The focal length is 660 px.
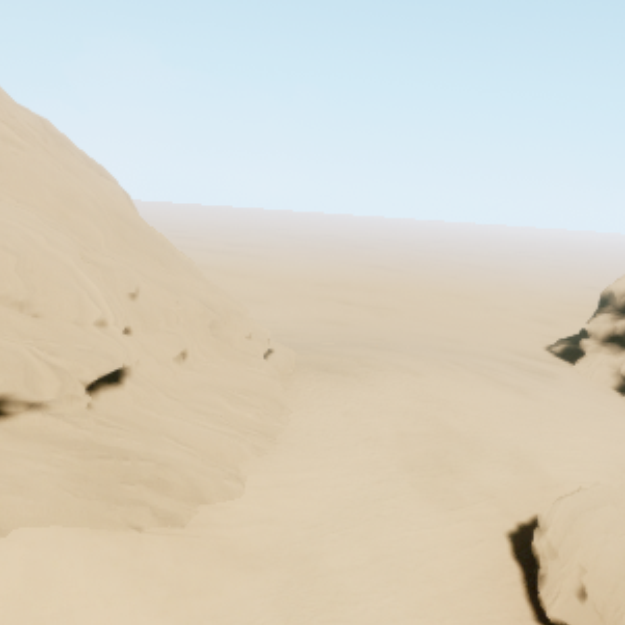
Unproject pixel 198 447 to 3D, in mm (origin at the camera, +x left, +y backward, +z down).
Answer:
(5153, -31331, 6462)

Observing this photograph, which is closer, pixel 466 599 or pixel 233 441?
pixel 466 599

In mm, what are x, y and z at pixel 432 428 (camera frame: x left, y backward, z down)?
(-7652, -40423, 7433)

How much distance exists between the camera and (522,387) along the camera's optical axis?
5639cm

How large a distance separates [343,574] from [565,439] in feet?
79.1

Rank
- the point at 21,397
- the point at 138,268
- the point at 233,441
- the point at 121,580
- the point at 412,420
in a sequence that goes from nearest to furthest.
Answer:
the point at 121,580
the point at 21,397
the point at 233,441
the point at 138,268
the point at 412,420

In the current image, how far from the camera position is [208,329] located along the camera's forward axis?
3887cm

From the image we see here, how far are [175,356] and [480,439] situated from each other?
19266 mm

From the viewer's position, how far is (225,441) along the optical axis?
32.2 meters

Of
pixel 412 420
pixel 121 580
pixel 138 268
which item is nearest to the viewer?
pixel 121 580

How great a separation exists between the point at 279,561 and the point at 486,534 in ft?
35.2

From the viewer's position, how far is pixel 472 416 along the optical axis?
43780 millimetres

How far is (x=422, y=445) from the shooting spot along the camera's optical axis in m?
38.1

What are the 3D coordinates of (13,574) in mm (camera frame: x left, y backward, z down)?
(9733, -22574, 8776)

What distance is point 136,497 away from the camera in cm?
2668

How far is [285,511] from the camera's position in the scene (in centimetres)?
3020

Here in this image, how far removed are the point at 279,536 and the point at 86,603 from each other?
8402 millimetres

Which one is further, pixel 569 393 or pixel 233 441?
pixel 569 393

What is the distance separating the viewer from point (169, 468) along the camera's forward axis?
2857cm

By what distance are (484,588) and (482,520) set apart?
193 inches

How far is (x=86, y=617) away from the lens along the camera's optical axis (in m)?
22.9

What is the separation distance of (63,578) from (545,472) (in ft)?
89.3
